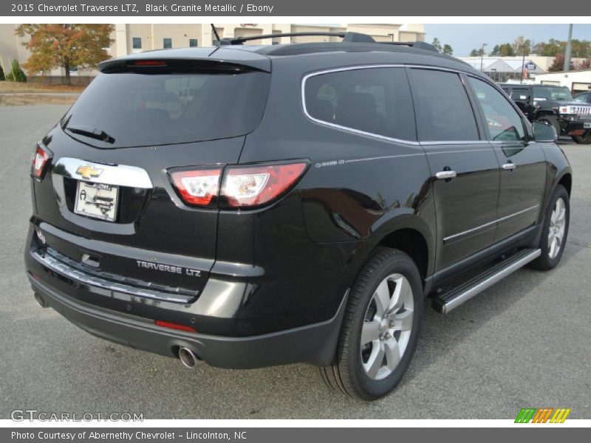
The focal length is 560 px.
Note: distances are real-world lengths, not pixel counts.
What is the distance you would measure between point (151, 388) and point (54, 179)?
128 centimetres

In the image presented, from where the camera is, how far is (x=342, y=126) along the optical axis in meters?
2.88

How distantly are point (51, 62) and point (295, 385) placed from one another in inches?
2468

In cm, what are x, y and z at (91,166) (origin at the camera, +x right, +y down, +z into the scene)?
(-98, -26, 270)

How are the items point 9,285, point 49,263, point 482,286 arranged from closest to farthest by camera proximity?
point 49,263 → point 482,286 → point 9,285

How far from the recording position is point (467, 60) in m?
50.6

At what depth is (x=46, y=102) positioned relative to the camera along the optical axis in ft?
114

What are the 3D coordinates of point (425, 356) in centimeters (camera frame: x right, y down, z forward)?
(83, 87, 360)

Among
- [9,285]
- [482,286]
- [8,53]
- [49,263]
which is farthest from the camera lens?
[8,53]

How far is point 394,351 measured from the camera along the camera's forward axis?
3172 millimetres

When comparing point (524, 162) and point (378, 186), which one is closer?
point (378, 186)

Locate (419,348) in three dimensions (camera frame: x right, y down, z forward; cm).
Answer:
(82, 84, 372)

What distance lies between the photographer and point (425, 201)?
3234mm

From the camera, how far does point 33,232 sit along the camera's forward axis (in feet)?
10.6

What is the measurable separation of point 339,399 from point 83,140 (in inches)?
76.5

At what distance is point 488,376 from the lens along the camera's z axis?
338 centimetres

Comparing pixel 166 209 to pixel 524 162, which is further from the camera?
pixel 524 162

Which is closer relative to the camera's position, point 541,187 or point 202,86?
point 202,86

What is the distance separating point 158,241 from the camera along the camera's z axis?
2527 millimetres

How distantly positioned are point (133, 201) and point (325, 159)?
2.96 feet

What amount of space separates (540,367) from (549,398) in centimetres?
37

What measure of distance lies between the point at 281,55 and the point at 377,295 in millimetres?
1348

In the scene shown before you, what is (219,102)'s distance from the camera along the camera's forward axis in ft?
8.55
